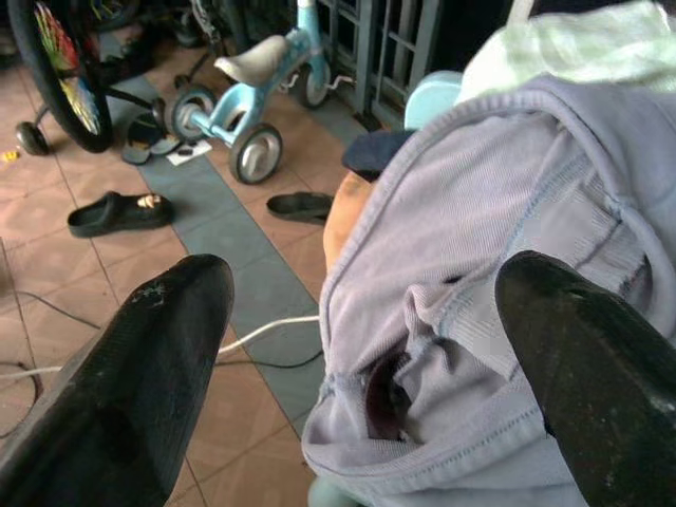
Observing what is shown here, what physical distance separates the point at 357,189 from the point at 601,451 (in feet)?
0.796

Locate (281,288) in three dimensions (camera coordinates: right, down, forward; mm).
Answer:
(-132, 78, 936)

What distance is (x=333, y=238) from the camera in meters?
0.287

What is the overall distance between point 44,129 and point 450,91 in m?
1.232

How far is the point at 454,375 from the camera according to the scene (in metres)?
0.181

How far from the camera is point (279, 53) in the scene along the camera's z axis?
3.473 feet

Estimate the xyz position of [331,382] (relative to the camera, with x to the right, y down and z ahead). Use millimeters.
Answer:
(-6, 66, 219)

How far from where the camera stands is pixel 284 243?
3.270 ft

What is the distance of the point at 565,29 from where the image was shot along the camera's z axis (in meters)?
0.302

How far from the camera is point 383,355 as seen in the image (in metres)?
0.205

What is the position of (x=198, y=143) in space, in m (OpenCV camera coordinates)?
(-0.391, -0.299, 1.161)

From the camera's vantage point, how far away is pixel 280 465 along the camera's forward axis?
0.769m

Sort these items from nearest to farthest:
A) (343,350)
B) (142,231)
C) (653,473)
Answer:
(653,473) < (343,350) < (142,231)

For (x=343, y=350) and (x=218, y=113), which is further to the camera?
(x=218, y=113)

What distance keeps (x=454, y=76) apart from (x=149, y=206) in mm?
820

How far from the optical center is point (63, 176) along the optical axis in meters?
1.091

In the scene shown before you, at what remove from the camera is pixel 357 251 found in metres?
0.236

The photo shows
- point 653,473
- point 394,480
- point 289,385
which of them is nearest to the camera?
point 653,473

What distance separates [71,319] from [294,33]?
0.850 meters

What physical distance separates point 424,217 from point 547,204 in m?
0.062

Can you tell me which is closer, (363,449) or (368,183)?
(363,449)

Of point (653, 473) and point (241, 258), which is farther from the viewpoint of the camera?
point (241, 258)

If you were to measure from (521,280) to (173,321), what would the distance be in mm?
70
